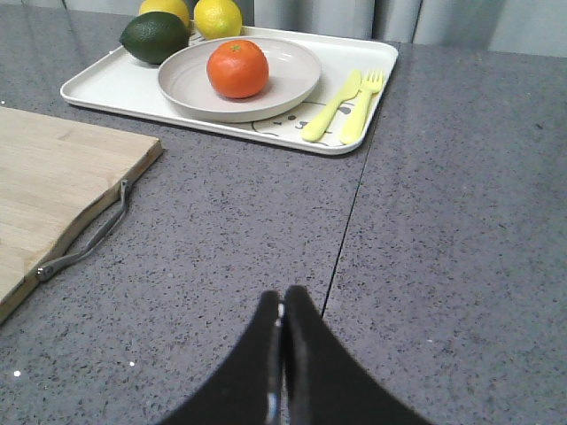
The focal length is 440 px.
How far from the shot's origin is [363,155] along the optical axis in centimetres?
44.5

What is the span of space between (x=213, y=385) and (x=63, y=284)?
1.007 ft

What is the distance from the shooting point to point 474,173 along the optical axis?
42.0 centimetres

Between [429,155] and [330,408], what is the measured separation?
413 mm

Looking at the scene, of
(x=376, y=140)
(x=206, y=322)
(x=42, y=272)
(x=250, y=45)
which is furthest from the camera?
(x=250, y=45)

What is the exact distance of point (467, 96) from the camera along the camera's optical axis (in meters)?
0.525

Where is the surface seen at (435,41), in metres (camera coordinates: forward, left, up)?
(0.641, -0.226, 0.235)

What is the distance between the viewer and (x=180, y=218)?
0.385 m

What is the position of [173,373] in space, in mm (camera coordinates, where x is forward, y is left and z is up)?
(281, 69, -109)

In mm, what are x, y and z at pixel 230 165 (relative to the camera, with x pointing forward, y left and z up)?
(439, 50, 37)

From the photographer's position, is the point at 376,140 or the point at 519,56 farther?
the point at 519,56

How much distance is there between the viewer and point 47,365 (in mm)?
287

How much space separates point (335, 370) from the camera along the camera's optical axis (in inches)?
2.96

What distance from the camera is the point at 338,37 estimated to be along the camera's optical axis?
2.063 feet

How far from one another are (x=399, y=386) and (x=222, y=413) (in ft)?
0.781

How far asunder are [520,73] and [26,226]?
1.913 ft

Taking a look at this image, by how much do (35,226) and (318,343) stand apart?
34.4 cm

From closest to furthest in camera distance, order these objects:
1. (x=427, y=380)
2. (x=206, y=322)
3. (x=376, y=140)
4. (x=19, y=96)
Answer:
(x=427, y=380) → (x=206, y=322) → (x=376, y=140) → (x=19, y=96)

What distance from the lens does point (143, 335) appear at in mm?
301

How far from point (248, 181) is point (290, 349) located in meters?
0.337

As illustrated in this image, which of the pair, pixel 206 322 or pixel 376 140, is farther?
pixel 376 140

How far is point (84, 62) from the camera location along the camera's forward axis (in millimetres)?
618
